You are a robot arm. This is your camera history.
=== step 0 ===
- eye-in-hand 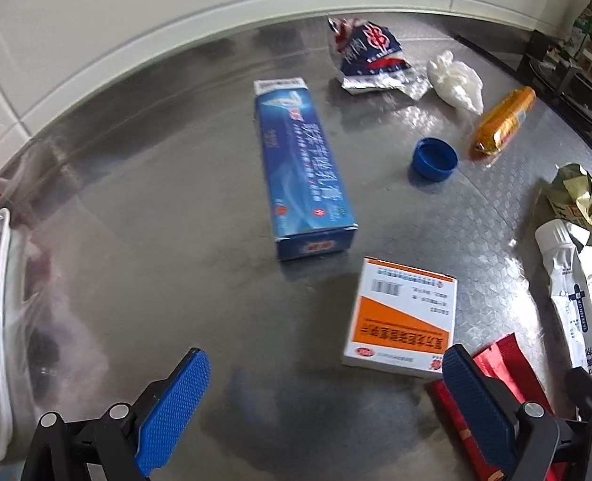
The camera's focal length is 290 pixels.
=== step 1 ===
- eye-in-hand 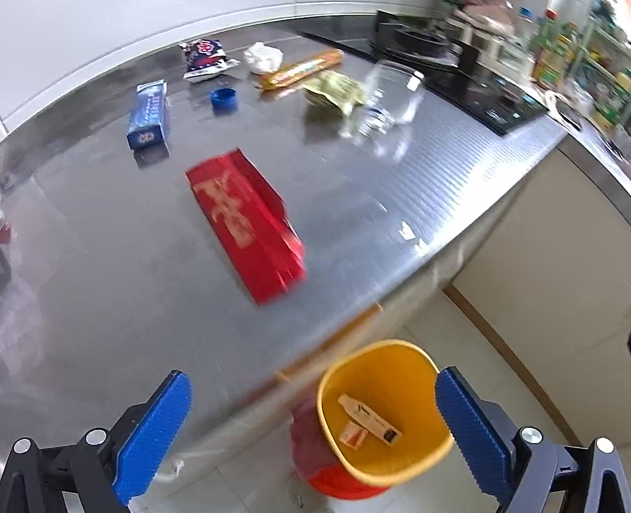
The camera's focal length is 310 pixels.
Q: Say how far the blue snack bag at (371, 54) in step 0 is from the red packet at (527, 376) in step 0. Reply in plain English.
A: My estimate is 25.6cm.
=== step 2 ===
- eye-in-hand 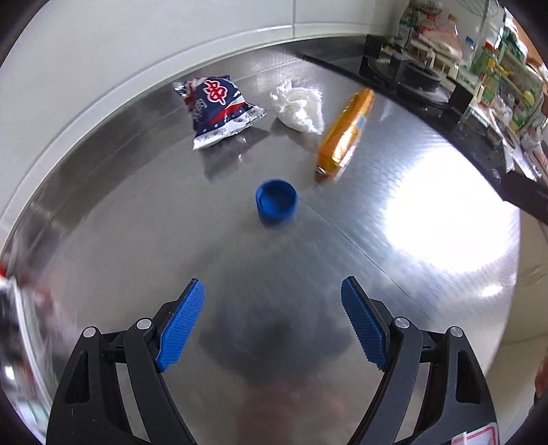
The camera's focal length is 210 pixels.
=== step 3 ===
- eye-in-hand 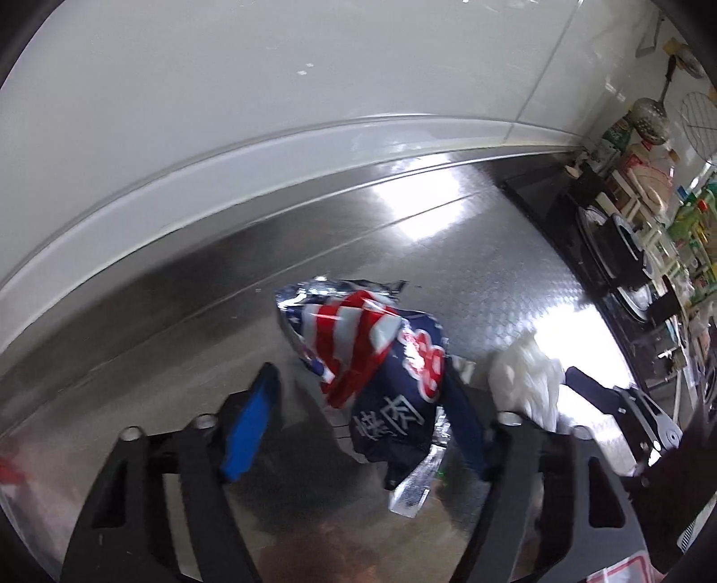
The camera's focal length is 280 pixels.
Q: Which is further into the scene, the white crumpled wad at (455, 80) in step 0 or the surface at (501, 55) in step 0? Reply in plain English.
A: That would be the surface at (501, 55) in step 0.
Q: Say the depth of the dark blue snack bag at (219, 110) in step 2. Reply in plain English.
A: Maybe 17.7cm.
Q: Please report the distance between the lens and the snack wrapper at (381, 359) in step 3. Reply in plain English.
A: About 8.5cm.
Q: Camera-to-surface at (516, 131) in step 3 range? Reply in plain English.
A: The camera is 23.3cm from the surface at (516, 131) in step 3.
